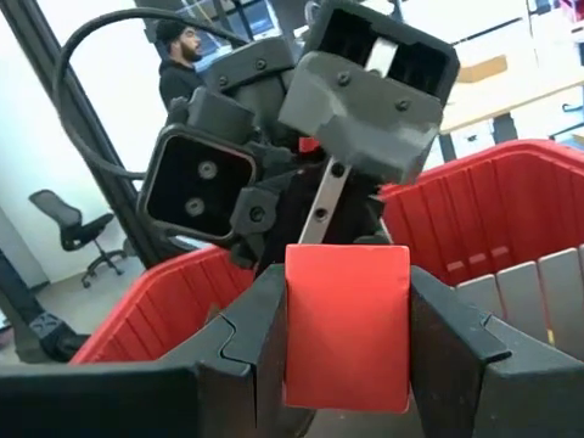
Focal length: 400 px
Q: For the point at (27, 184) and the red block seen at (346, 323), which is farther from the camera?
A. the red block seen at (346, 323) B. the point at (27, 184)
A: B
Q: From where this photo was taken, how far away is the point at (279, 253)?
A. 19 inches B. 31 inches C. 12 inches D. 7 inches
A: D
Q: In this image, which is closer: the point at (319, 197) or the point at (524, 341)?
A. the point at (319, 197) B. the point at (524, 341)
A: B
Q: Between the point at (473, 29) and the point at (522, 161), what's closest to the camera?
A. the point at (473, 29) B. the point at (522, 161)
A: B
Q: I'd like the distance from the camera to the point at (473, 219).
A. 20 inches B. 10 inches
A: A
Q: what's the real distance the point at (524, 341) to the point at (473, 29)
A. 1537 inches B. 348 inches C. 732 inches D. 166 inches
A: D
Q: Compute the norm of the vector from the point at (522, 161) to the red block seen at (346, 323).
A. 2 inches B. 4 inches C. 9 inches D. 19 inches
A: D
